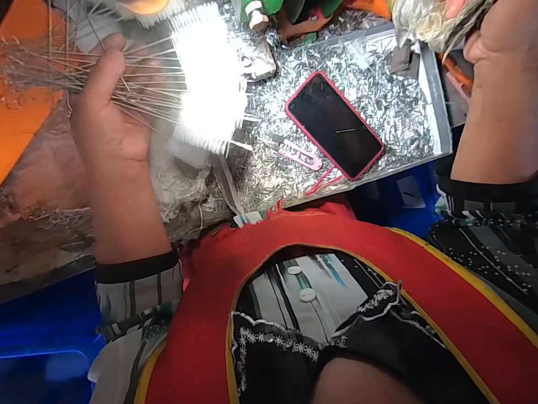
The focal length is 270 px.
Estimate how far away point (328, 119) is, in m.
0.402
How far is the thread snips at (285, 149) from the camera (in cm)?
41.6
